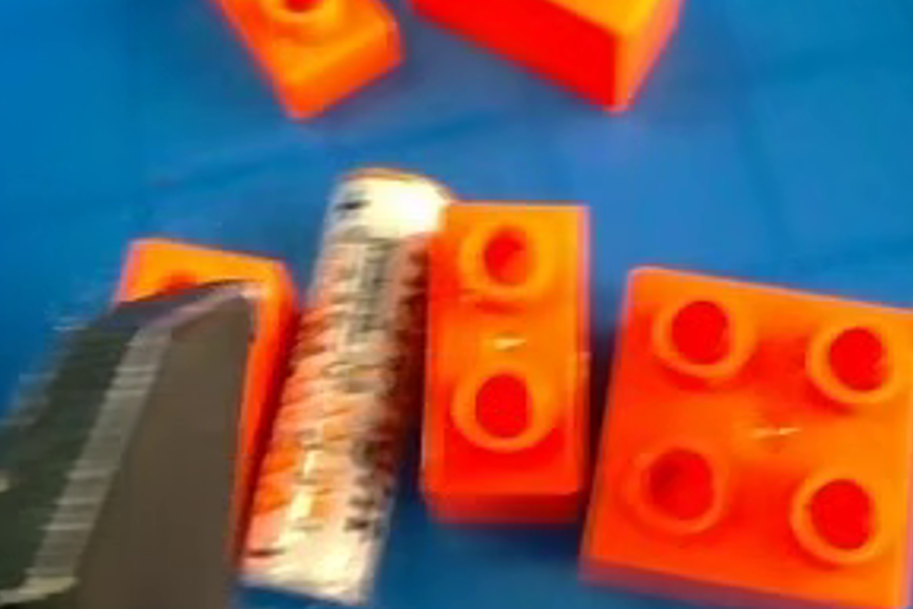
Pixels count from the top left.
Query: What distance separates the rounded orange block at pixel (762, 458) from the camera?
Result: 121 mm.
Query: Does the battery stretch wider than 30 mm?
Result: No.
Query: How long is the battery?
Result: 47 mm.
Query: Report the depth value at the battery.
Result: 128 mm.
